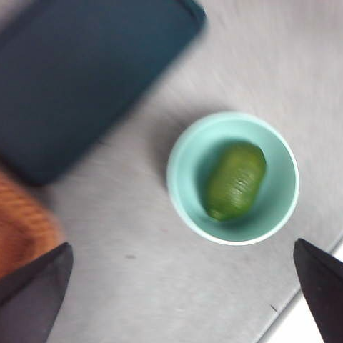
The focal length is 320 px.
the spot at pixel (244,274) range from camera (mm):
340
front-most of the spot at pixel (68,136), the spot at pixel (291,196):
spot at pixel (291,196)
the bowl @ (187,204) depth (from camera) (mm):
317
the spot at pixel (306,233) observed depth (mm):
344
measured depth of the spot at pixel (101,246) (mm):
341
